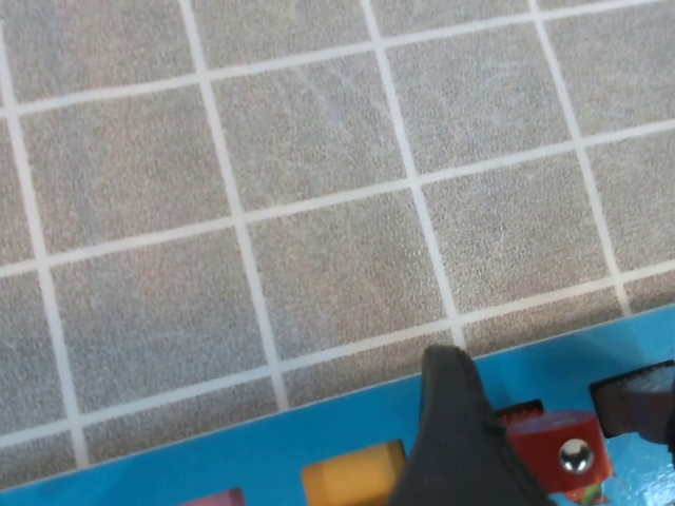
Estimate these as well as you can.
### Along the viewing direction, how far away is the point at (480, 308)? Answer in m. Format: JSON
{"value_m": 0.167}

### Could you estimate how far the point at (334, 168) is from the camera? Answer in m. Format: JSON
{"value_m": 0.169}

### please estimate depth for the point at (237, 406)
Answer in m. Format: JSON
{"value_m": 0.156}

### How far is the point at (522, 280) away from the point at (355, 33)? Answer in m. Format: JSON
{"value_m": 0.081}

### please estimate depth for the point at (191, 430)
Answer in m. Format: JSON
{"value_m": 0.153}

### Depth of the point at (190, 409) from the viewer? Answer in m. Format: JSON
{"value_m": 0.154}

